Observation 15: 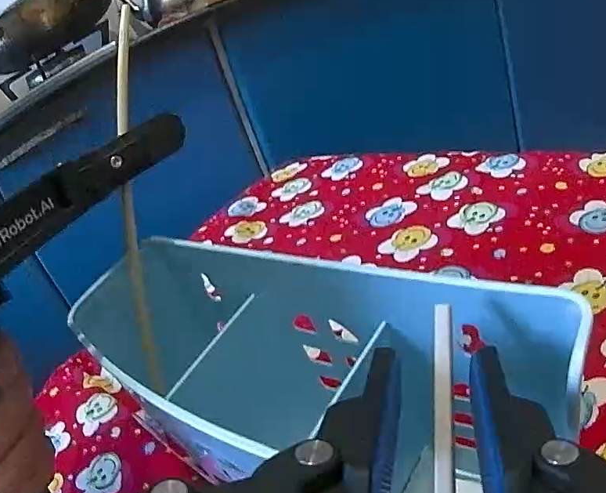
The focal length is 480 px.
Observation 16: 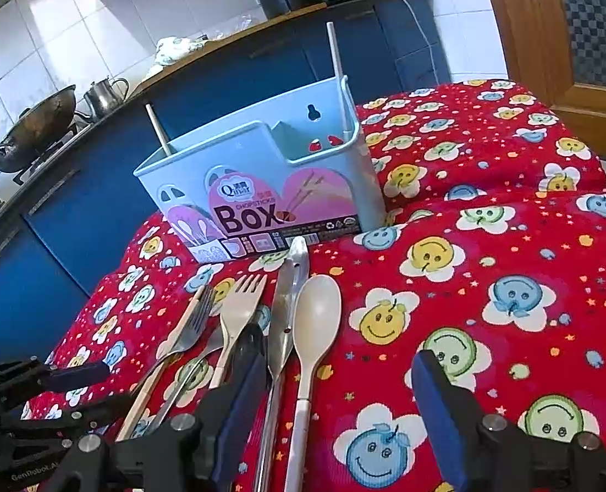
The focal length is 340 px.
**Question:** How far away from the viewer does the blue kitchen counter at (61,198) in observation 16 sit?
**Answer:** Depth: 60 centimetres.

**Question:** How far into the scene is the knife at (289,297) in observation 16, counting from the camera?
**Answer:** I'd say 21 centimetres.

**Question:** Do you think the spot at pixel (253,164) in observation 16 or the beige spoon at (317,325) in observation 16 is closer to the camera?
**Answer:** The closer one is the beige spoon at (317,325) in observation 16.

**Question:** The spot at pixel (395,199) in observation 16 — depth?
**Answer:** Maybe 28 centimetres.

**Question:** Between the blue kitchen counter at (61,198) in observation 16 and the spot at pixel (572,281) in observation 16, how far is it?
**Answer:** ~83 centimetres

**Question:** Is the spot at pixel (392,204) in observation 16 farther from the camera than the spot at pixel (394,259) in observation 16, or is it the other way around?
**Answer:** The spot at pixel (392,204) in observation 16 sits farther back.

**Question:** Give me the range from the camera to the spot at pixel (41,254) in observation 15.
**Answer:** Maybe 65 centimetres.

